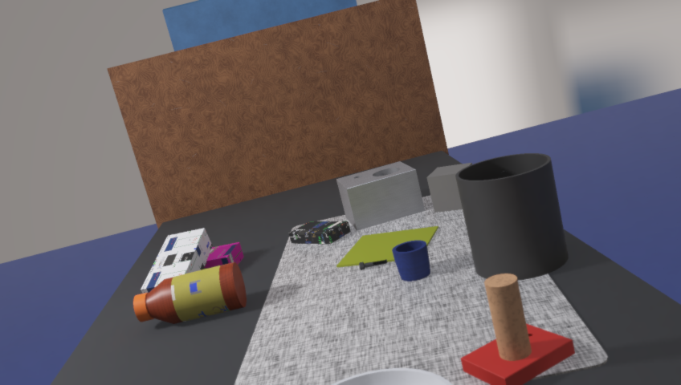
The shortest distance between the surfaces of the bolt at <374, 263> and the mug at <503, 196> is 107 millimetres.
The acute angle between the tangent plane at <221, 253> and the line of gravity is 89°.
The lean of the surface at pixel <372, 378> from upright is 26°.
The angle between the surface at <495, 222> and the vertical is 0°.
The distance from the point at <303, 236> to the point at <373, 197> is 108 millimetres.
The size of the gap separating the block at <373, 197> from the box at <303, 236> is 8 millimetres.
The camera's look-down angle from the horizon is 13°.
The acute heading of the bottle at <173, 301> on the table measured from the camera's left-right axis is 1°.
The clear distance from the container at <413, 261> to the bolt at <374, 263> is 39 millimetres.
